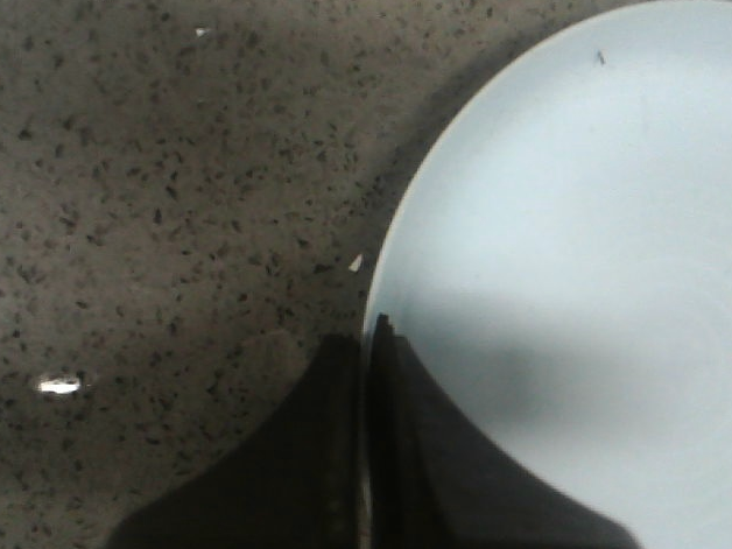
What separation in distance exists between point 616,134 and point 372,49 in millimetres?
71

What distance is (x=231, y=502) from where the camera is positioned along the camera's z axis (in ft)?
0.21

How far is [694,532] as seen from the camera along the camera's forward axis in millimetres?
164

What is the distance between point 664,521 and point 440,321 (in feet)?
0.28

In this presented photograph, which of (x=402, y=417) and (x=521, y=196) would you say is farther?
(x=521, y=196)

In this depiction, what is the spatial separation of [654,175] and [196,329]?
0.424ft

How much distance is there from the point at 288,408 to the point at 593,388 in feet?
0.33

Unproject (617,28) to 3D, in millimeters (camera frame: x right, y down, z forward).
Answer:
(67, -65, 150)

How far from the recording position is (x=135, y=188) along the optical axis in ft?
0.43

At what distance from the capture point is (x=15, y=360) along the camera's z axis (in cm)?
12.7

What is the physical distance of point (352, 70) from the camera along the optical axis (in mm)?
142

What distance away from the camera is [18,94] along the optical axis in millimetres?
126

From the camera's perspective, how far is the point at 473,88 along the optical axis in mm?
149

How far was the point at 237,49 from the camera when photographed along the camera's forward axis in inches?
5.36

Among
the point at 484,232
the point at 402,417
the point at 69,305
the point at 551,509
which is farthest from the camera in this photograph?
the point at 484,232

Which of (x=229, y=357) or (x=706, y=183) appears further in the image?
(x=706, y=183)

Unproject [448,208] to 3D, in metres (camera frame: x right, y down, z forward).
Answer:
(0.021, -0.017, 0.147)

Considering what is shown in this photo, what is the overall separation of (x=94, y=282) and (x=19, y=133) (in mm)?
37

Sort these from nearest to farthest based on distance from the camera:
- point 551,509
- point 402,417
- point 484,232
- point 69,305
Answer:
point 551,509 → point 402,417 → point 69,305 → point 484,232

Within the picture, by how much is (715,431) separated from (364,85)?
0.14 metres

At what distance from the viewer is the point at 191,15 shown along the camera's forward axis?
13.4 centimetres

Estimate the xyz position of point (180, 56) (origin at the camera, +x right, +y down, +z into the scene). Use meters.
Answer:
(-0.044, -0.051, 0.133)

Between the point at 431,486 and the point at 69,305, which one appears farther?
the point at 69,305
